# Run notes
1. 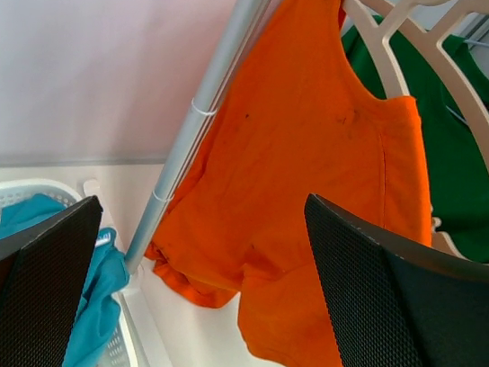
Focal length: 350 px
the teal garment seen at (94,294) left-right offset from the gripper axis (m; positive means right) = -0.136
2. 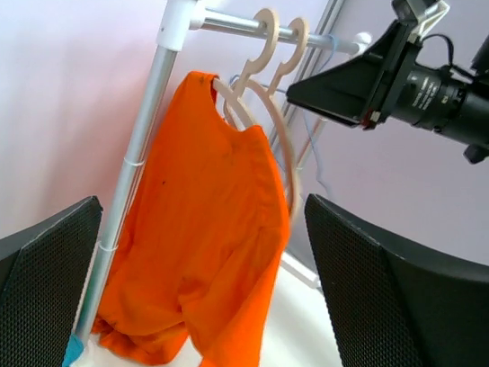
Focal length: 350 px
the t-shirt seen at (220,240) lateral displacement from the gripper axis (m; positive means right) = 0.021
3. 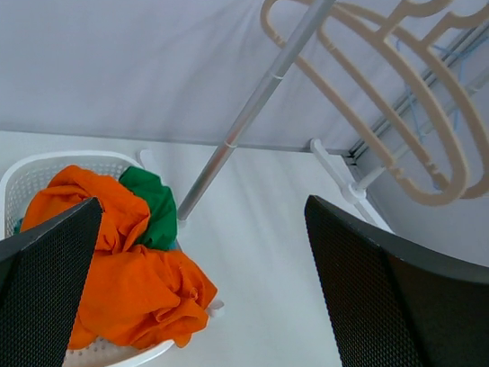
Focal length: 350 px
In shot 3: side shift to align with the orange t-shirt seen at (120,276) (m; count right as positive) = -0.107
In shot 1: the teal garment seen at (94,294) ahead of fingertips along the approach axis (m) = 0.070
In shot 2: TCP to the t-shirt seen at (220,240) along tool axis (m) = 0.121
